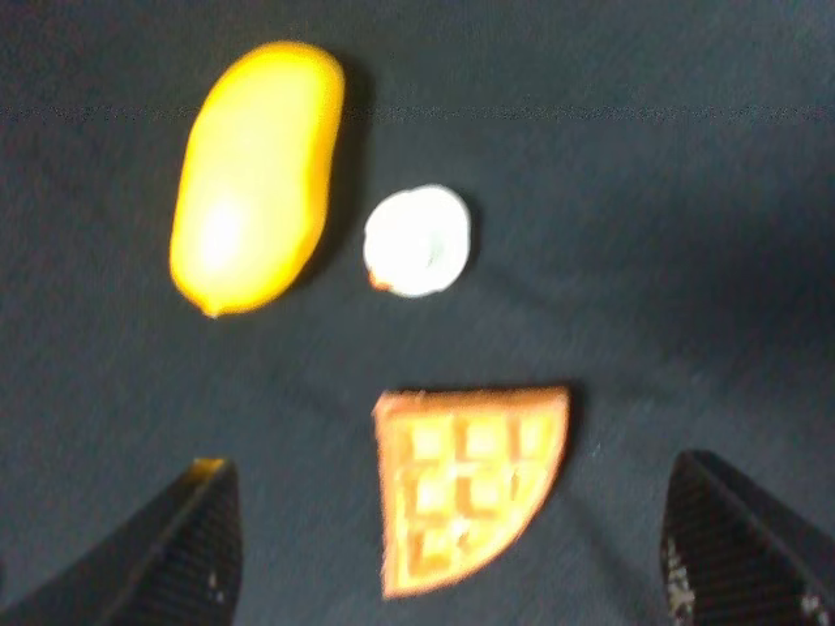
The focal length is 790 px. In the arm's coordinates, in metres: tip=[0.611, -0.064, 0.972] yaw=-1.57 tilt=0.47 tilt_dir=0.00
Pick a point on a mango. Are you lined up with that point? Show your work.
Mango: pixel (257, 176)
Where the gripper would land: (432, 421)
Offset right in the image ≈ -0.069 m
Offset up in the image ≈ 0.100 m
Image right, in the arm's axes = (cos(yaw), sin(yaw)) = (cos(-1.57), sin(-1.57)) = (0.001, -1.000)
Image up, in the arm's axes = (-sin(yaw), cos(yaw)) = (1.000, 0.001)
Move = offset right · image right + offset up · image up = -0.069 · (0.001, -1.000) + 0.100 · (1.000, 0.001) = (0.100, 0.069) m
New position = tip + move = (0.611, -0.064) + (0.100, 0.069) = (0.711, 0.005) m
Distance to move = √(0.100² + 0.069²) = 0.121 m
Lined up (within 0.02 m)? 0.121 ≥ 0.02, so no
